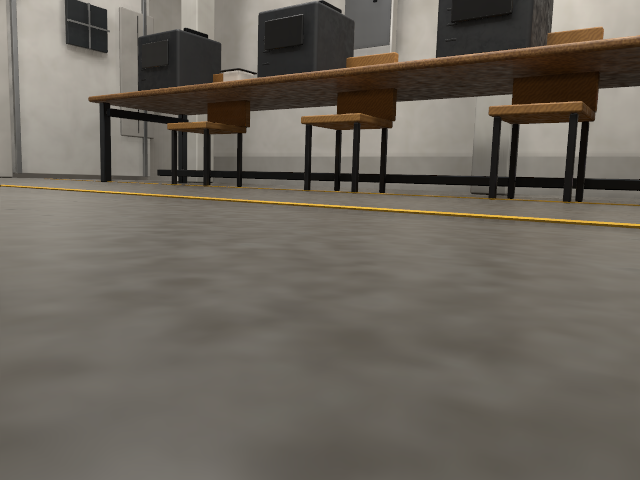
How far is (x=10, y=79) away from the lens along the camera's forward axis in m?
5.449

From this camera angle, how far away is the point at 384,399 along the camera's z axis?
19.1cm

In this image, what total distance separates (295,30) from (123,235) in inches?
118.31

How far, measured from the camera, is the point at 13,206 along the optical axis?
1157 millimetres

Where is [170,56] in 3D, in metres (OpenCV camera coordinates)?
(-1.163, -1.427, 4.081)

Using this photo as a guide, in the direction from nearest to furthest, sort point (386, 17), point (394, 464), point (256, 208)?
1. point (394, 464)
2. point (256, 208)
3. point (386, 17)

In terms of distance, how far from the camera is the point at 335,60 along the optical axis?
11.511 feet

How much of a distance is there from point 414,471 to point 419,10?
590.4 cm

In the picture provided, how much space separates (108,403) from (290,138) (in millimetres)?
6457

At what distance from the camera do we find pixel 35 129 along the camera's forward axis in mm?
5702

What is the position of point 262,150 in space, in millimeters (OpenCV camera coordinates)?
(-741, -1154, 6766)

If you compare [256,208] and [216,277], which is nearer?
[216,277]

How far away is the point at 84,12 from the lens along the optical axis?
5.965m

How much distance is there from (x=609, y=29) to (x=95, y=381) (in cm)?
532.2

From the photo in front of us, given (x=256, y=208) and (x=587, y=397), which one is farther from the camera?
(x=256, y=208)

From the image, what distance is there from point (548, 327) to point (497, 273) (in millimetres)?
179

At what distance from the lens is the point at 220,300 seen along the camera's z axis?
0.336 meters

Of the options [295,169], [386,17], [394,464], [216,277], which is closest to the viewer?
[394,464]

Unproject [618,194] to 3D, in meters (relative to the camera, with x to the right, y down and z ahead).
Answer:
(2.553, -0.389, 4.487)

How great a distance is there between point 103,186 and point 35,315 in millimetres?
3092

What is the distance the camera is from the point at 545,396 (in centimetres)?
19.8

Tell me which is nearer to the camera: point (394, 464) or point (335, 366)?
point (394, 464)

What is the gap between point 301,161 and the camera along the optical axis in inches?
250.18
